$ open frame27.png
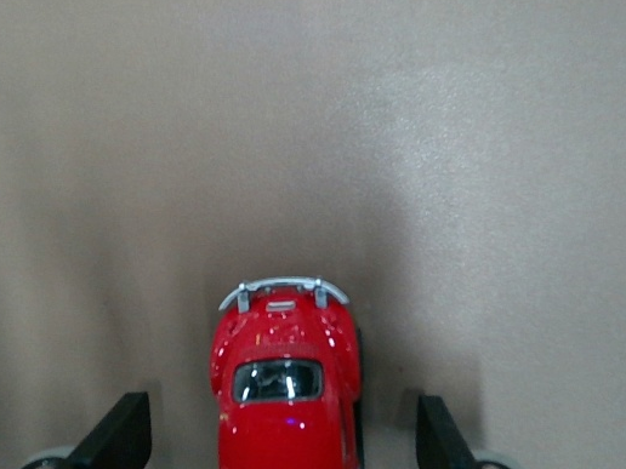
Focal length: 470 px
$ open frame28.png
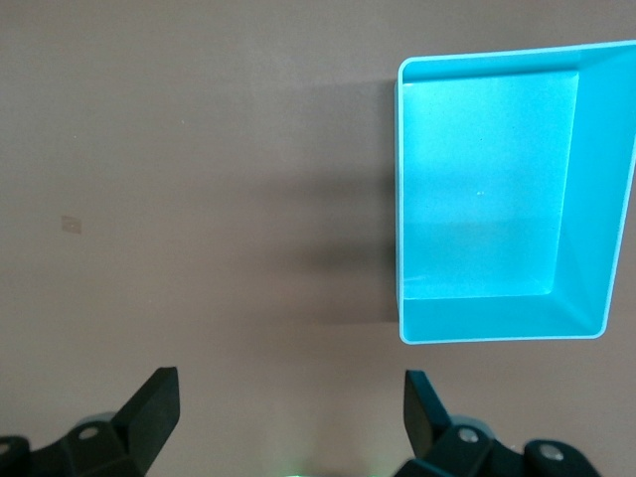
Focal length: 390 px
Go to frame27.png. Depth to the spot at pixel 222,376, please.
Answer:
Somewhere near 13.3cm.
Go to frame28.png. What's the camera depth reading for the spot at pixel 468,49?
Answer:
Around 45.9cm.
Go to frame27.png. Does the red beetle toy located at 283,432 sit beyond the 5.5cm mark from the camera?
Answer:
Yes
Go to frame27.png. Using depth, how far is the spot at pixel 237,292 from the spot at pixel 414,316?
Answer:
I'd say 5.7cm.
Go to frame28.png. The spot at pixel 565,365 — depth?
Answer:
I'd estimate 57.0cm.
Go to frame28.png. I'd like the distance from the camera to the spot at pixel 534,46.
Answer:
Depth: 45.4cm.
